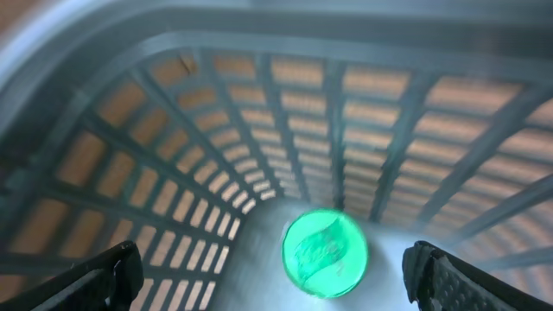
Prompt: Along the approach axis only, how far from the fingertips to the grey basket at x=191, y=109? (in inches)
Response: Approx. 3.9 inches

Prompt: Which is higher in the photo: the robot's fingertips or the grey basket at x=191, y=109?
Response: The grey basket at x=191, y=109

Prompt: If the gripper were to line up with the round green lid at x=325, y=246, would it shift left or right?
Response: Right

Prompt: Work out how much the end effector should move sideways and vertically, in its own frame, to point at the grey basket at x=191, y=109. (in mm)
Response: Left by 53 millimetres and up by 21 millimetres

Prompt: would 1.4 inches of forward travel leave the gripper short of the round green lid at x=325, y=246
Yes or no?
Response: Yes

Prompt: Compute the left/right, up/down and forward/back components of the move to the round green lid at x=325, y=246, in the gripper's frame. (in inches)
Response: Right by 1.4 inches, down by 3.2 inches and forward by 3.5 inches

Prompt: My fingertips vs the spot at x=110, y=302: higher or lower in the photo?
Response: Higher

